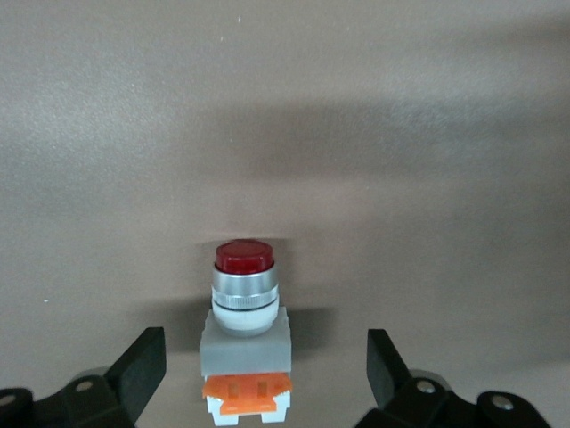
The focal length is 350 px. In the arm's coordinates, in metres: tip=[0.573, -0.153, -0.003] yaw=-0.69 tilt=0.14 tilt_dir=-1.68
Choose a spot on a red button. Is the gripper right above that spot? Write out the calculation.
Red button: pixel (245, 334)
Spot straight below the gripper: (266, 348)
Offset right in the picture ~ -0.007 m
Offset up in the picture ~ 0.020 m
Picture right, in the arm's axes = (cos(yaw), sin(yaw)) = (cos(-0.69), sin(-0.69)) = (0.771, -0.637)
Picture up, in the arm's axes = (-sin(yaw), cos(yaw)) = (0.637, 0.771)
Move = offset right * picture right + offset up * picture up = -0.007 * (0.771, -0.637) + 0.020 * (0.637, 0.771) = (0.007, 0.020) m
Target = tip + move = (0.573, -0.153) + (0.007, 0.020) = (0.580, -0.133) m
Length of the move = sqrt(0.007**2 + 0.020**2) = 0.021 m
Lined up (within 0.02 m)? 0.021 >= 0.02, so no
